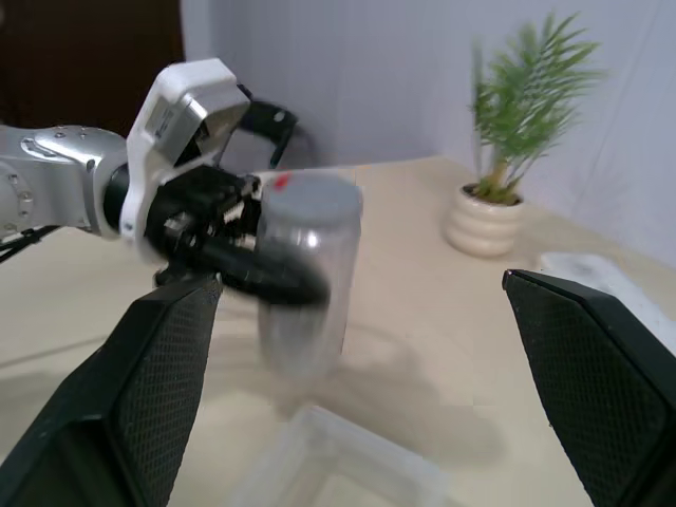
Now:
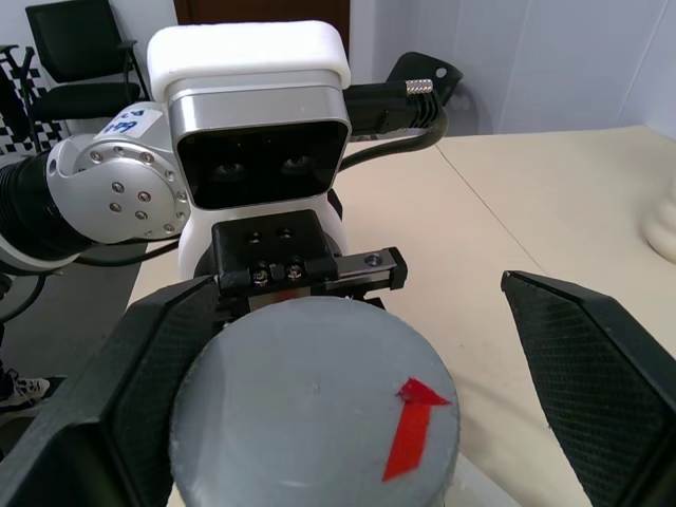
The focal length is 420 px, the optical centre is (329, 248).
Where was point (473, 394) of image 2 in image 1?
[332, 373]
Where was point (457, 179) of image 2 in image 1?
hidden
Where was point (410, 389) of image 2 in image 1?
moved
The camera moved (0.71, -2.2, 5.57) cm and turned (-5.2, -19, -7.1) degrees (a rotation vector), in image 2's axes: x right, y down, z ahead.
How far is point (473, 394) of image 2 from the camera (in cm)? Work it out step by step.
Match in image 1: (332, 373)
Lens distortion: small
With the camera's turn undone = (332, 373) rotated by (5.2, 19, 7.1) degrees = (461, 346)
Parallax in y = 346 − 394 = -48 px
Pixels from centre = 346 − 248 = 98 px
Depth = (focal length × move down − pixels from centre × move ahead) / parallax = (420 × (-2.2) − 98 × 5.57) / (-48) = (-924 − 545.86) / (-48) = -1469.86 / (-48) = 30.6 cm
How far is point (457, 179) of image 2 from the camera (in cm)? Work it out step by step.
Match in image 1: hidden, so can't triangulate
Depth ≈ 57.5 cm
